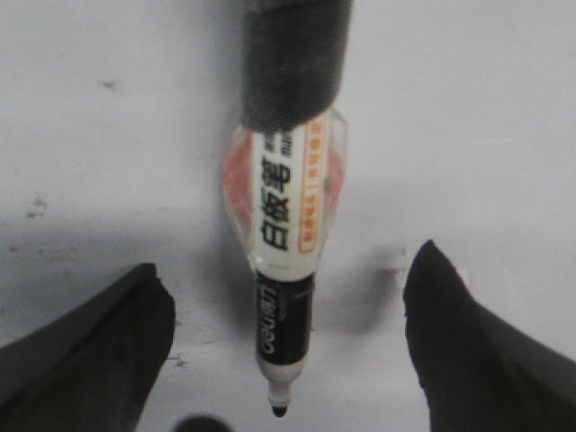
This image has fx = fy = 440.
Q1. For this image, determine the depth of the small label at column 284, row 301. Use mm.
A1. 103 mm.

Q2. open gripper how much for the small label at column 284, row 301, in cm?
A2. 1.3 cm.

